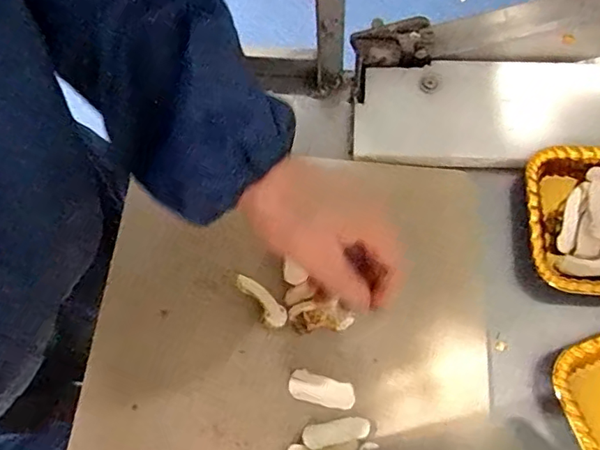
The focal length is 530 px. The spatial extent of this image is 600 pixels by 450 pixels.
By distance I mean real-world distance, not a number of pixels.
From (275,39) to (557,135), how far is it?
0.264 m

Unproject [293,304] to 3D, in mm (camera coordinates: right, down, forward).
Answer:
(-5, 60, 400)

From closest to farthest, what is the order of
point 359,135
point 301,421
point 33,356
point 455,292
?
point 33,356 < point 301,421 < point 455,292 < point 359,135

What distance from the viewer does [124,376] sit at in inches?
14.80

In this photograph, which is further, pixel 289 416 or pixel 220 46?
pixel 289 416

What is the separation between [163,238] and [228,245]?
0.161ft

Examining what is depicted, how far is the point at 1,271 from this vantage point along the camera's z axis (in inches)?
9.04

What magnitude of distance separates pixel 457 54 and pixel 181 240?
29.5 cm

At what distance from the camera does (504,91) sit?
18.30 inches

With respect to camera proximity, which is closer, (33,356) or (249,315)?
(33,356)

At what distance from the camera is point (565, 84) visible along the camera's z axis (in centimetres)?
46.3

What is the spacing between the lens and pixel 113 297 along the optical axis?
1.284ft

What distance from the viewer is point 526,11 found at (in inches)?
16.67

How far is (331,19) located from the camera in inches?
16.91

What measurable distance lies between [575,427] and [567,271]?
0.385 feet

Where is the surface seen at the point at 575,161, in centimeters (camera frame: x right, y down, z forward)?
(23.4, -5.4, 44.1)

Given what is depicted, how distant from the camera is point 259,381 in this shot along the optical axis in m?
0.382

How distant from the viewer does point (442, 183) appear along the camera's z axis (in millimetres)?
450

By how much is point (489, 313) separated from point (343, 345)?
122mm

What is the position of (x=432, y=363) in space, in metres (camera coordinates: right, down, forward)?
(0.099, 0.103, 0.392)

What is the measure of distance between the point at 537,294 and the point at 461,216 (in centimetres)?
9.0

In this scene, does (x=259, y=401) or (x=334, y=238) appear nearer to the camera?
(x=334, y=238)

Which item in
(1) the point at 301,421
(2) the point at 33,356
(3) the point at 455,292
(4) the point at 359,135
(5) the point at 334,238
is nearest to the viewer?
(2) the point at 33,356
